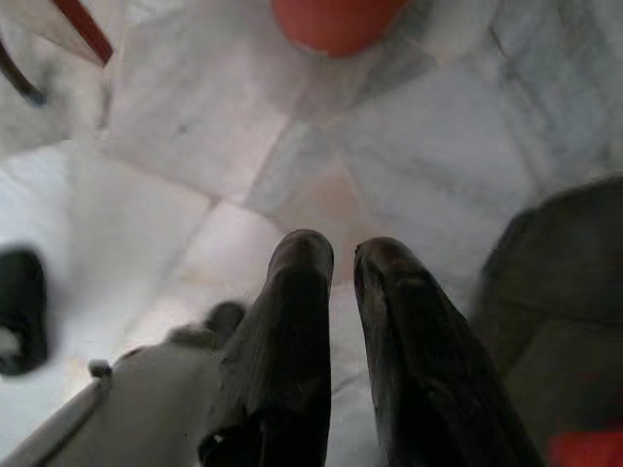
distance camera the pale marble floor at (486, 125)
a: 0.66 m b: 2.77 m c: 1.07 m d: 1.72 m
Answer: a: 0.66 m
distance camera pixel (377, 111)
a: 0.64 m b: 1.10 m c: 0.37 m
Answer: a: 0.64 m
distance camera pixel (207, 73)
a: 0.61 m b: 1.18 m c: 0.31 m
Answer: a: 0.61 m
